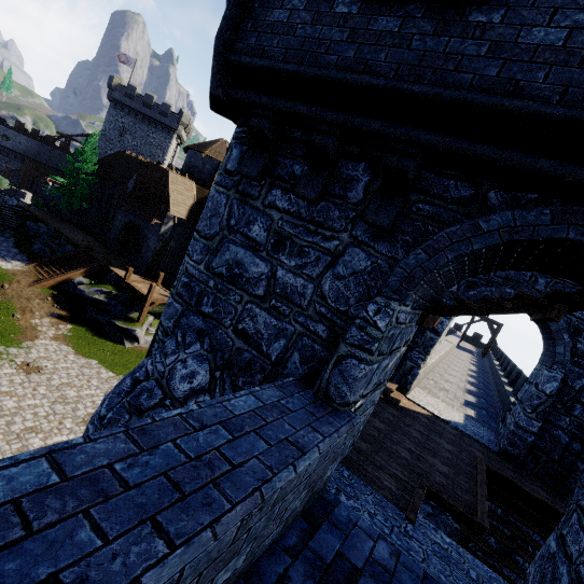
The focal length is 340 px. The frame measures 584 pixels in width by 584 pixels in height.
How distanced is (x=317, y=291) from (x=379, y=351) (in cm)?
106

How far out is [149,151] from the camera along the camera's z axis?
53440 millimetres

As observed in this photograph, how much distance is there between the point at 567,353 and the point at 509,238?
27.4 ft

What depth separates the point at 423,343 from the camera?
36.1 feet

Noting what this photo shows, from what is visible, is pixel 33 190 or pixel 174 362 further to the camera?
pixel 33 190

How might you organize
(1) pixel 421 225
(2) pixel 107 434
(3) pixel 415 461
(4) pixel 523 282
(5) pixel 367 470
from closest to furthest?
(2) pixel 107 434 < (1) pixel 421 225 < (5) pixel 367 470 < (3) pixel 415 461 < (4) pixel 523 282

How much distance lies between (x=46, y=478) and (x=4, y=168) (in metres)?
67.7

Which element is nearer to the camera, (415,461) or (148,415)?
(148,415)

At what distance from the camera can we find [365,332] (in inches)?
152

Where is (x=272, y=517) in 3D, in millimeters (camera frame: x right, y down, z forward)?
(-153, 1728, 2578)

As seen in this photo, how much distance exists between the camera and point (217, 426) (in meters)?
2.66

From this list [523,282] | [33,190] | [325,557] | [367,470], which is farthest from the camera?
[33,190]

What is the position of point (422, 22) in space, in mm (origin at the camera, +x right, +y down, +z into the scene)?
(1306, -2691, 3575)

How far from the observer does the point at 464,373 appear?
73.1 ft

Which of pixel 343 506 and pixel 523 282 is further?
pixel 523 282

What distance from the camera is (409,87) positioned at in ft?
11.5

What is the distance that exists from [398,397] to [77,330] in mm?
22341

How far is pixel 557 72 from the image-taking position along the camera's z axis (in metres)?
3.01

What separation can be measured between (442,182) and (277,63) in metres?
2.48

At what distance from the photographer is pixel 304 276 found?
4.50m

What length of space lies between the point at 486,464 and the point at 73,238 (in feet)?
112

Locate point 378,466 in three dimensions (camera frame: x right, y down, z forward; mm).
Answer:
(1579, 3185, 6245)

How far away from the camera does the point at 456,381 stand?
1815 cm
